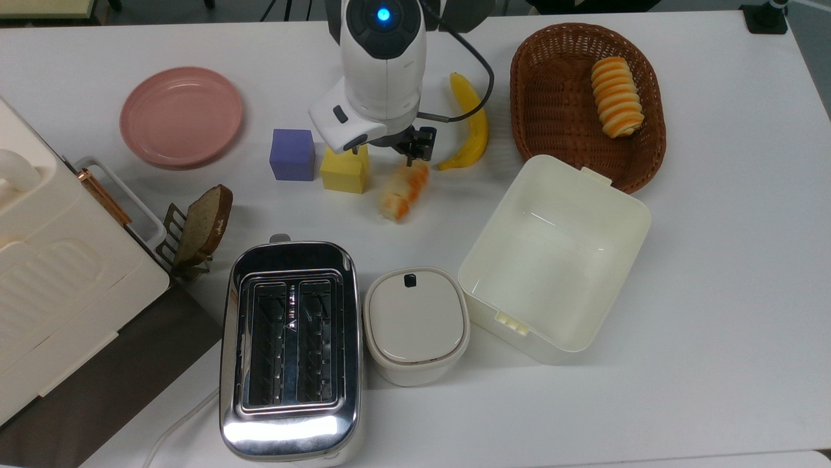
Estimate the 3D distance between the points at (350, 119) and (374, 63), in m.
0.126
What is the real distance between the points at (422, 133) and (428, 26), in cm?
17.1
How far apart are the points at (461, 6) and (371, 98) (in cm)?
13.2
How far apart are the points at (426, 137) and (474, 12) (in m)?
0.200
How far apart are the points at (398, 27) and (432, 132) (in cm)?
25.2
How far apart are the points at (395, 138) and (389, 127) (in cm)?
5.5
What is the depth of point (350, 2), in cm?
52.5
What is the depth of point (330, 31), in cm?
60.9
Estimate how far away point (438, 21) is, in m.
0.610
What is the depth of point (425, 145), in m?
0.766
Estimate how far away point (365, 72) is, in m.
0.547
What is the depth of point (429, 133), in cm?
76.5
